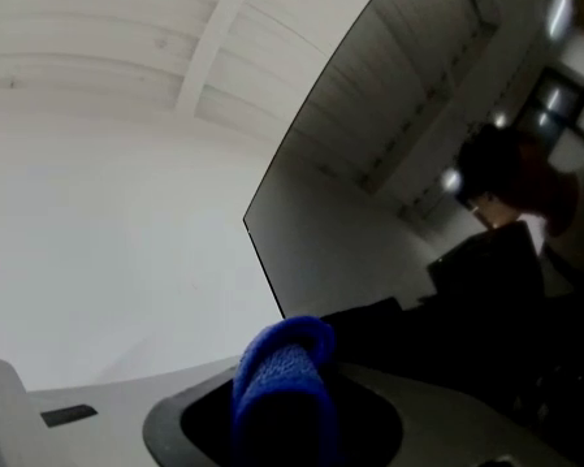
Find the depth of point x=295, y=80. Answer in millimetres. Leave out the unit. 1107
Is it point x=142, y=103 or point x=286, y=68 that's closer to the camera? point x=142, y=103
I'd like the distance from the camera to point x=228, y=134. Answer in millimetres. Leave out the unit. 955
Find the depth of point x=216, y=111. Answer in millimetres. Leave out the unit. 1055
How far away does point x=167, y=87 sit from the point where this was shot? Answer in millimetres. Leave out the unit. 844
